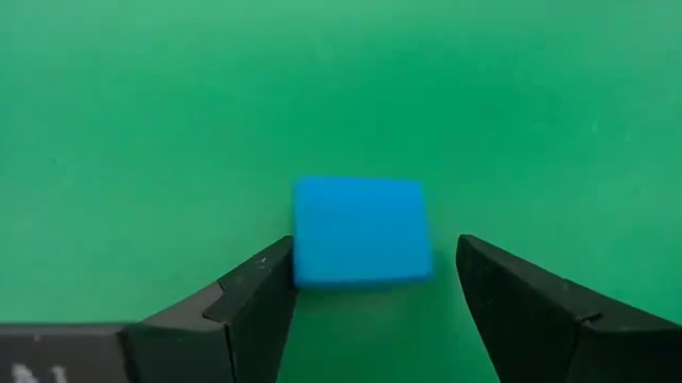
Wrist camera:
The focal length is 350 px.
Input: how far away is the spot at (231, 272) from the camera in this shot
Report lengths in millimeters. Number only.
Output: 79
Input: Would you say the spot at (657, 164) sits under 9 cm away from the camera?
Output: no
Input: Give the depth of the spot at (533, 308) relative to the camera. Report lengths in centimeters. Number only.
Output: 6.8
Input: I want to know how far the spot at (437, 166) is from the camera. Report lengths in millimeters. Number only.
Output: 132
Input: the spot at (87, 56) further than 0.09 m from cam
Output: yes
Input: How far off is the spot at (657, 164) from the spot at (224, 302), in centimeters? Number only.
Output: 18.5
